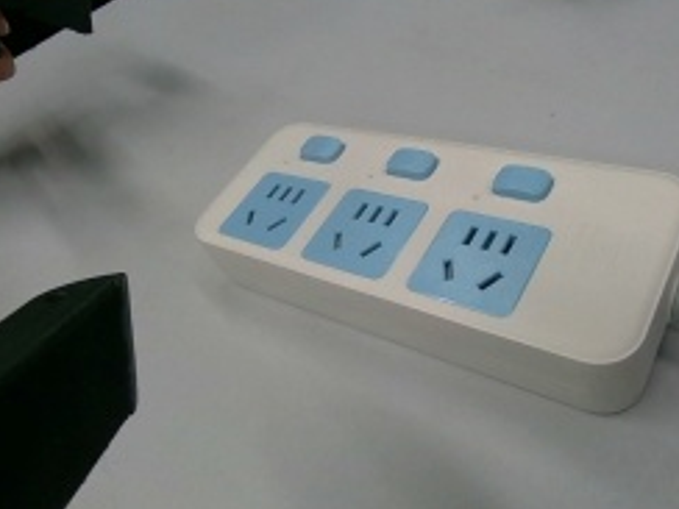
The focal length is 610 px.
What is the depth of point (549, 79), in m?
0.272
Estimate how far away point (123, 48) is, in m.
0.478
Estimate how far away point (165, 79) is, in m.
0.410
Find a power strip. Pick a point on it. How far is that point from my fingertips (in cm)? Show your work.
Where the fingertips would meet: at (408, 282), depth ≈ 11.2 cm
Power strip: at (493, 254), depth ≈ 17.9 cm
Forward = object depth − fingertip depth = 17.9 − 11.2 = 6.7 cm
Right of the fingertips ≈ 3.0 cm
Down from the fingertips ≈ -0.4 cm
Total distance = √(forward² + right² + down²) = √(6.7² + 3.0² + (-0.4)²) = 7.4 cm
